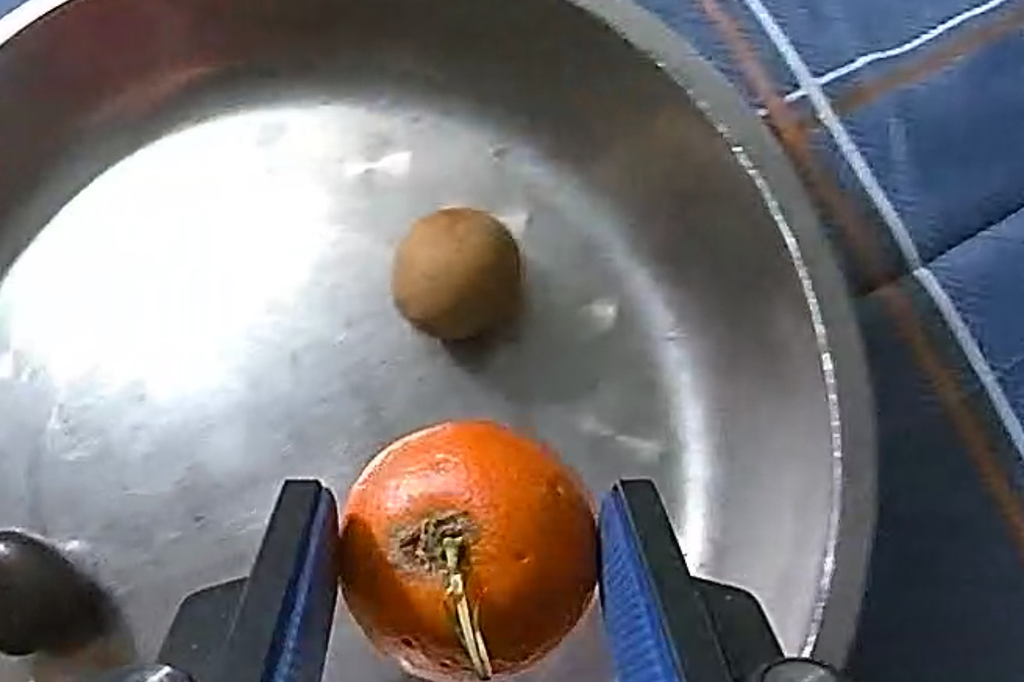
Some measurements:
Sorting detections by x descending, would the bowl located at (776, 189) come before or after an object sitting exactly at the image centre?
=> before
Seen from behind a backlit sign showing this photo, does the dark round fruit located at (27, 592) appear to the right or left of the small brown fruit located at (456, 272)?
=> right
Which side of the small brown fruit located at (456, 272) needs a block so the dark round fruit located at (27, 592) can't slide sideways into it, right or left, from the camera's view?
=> left
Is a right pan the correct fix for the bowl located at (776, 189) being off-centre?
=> yes
